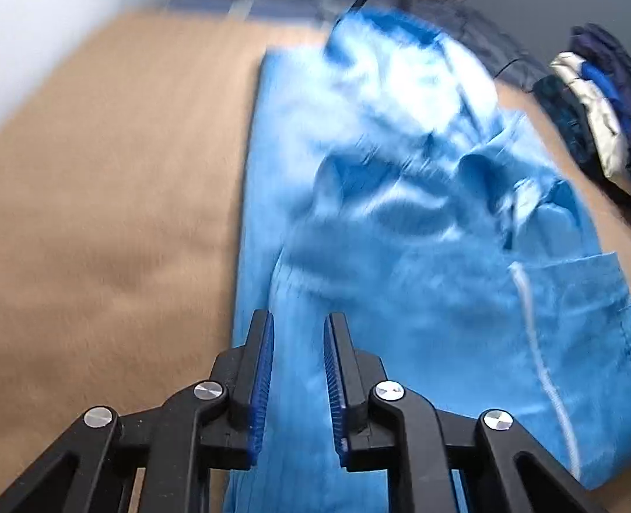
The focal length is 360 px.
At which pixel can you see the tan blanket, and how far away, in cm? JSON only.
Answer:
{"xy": [33, 224], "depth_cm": 17.8}

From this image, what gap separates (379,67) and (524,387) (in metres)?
0.365

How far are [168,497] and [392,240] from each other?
0.570 feet

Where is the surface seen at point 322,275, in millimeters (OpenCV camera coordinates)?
(3, 9, 179)

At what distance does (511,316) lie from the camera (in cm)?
19.3

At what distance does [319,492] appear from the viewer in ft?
0.402

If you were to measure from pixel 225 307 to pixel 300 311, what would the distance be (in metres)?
0.044

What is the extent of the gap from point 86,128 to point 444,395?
30.9cm

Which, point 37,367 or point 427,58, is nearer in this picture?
point 37,367

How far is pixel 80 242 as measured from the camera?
182mm

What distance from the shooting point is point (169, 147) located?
0.799ft

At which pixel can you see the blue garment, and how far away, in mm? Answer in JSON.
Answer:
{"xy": [412, 224], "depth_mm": 210}

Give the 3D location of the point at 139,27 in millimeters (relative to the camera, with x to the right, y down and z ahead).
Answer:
(-226, -296, 362)

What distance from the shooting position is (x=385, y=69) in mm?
381

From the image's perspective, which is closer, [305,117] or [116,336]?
[116,336]

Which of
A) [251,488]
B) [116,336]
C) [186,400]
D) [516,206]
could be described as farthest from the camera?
[516,206]

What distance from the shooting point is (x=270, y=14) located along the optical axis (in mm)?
527

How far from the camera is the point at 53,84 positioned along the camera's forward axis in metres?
0.259

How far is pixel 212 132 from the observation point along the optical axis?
26.5 centimetres
